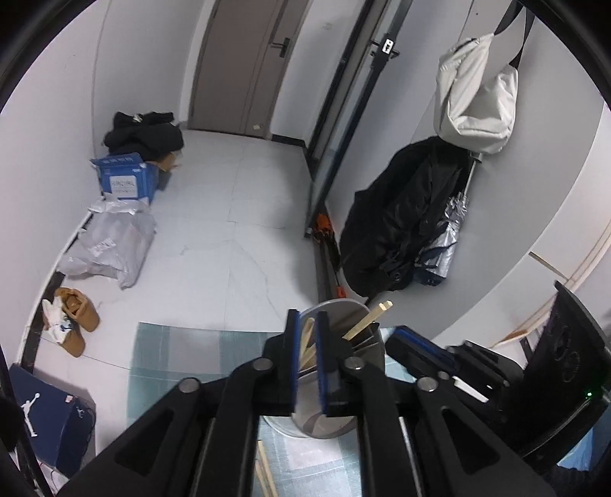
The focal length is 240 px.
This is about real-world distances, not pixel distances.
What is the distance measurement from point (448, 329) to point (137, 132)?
1326 millimetres

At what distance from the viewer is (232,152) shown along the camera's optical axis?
1741 mm

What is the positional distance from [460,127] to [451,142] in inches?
1.86

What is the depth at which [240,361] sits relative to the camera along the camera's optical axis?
29.9 cm

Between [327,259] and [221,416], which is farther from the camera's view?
[327,259]

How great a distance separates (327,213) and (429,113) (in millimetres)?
827

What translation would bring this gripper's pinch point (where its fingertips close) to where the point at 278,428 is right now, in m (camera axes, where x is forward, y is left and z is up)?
(0.108, 0.032, -0.173)

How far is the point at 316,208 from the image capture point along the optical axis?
1.089 metres

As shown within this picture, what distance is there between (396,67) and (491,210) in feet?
2.512

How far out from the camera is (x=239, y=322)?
0.796 metres

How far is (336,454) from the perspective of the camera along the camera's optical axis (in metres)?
0.240

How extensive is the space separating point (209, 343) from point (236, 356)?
44 mm

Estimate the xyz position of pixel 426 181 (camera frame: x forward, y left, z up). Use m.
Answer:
(0.415, -0.248, 0.162)

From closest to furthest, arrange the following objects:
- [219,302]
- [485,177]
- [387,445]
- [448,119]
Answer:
[387,445]
[448,119]
[485,177]
[219,302]

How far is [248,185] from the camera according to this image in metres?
1.432

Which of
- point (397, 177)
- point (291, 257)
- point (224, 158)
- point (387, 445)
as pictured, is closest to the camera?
point (387, 445)

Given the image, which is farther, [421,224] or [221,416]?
[421,224]

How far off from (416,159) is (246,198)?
1.049m

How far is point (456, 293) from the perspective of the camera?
0.463m

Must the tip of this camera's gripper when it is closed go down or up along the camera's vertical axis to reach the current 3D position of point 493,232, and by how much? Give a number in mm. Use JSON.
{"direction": "up", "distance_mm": 94}

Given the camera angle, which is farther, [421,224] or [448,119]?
[421,224]

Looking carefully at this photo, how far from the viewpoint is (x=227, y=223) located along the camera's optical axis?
3.693ft

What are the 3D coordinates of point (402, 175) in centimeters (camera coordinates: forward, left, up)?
(51.3, -23.7, 20.7)

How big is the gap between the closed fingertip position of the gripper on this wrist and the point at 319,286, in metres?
0.892

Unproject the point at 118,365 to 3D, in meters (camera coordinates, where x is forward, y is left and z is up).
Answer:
(0.520, 0.593, -0.334)

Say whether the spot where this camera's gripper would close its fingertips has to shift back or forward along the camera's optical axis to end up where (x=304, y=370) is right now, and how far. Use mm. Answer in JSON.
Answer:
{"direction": "forward", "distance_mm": 51}

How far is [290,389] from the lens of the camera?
2.63 inches
